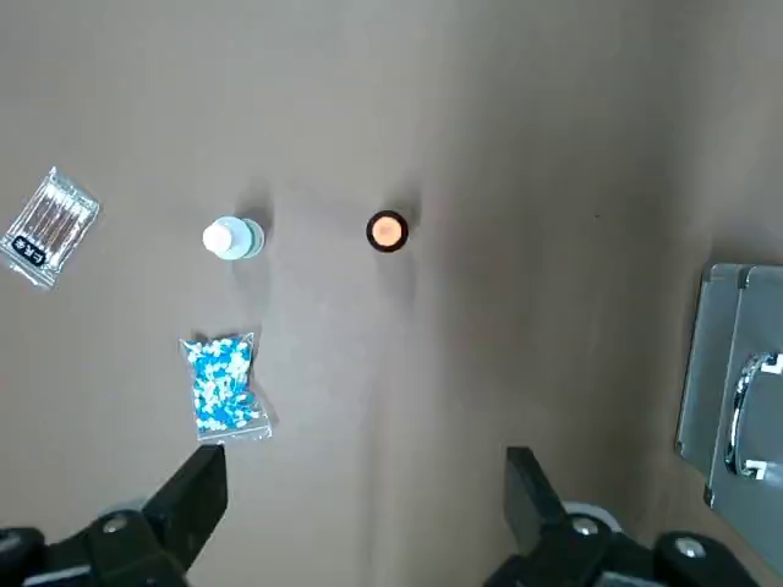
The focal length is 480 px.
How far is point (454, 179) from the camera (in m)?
0.559
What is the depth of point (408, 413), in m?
0.595
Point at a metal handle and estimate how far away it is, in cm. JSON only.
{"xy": [749, 373], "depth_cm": 37.9}
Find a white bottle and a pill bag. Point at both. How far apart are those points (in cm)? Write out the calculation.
White bottle: at (233, 237), depth ≈ 47.7 cm
Pill bag: at (229, 410), depth ≈ 58.3 cm
Difference across the image ≈ 20.3 cm
Depth difference = 58.3 − 47.7 = 10.6 cm
Straight-line distance = √(difference across the image² + depth difference²) = √(20.3² + 10.6²) = 22.9 cm
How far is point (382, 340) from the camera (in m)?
0.583
